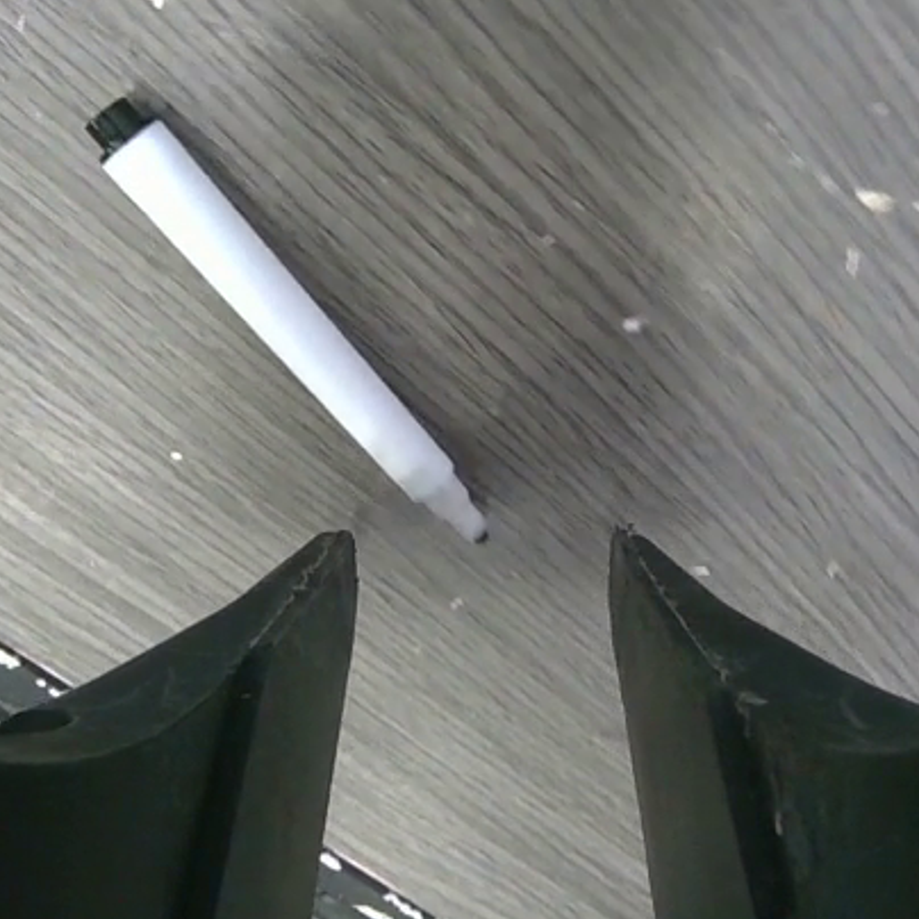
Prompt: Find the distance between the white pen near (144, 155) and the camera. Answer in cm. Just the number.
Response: 11.7

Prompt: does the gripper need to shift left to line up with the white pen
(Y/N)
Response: Y

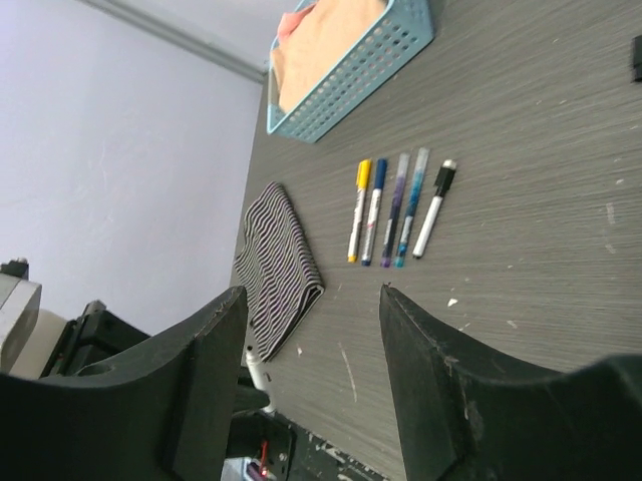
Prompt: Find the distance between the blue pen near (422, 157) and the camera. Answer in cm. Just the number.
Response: 45.3

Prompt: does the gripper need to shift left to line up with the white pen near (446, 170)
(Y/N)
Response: N

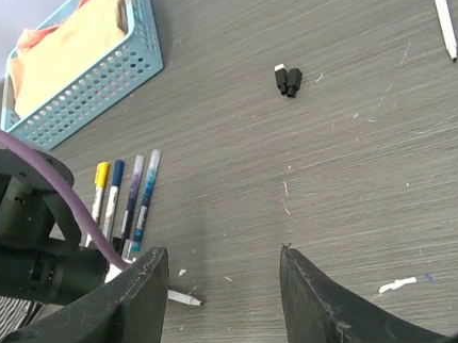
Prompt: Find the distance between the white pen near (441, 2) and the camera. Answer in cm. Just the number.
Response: 41.6

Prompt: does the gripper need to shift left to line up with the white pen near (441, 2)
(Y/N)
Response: N

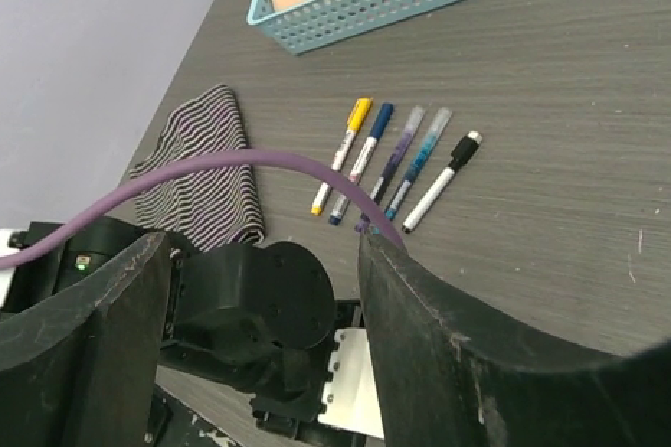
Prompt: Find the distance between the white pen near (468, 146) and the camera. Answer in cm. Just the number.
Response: 50.4

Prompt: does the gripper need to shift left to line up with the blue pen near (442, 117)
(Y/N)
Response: N

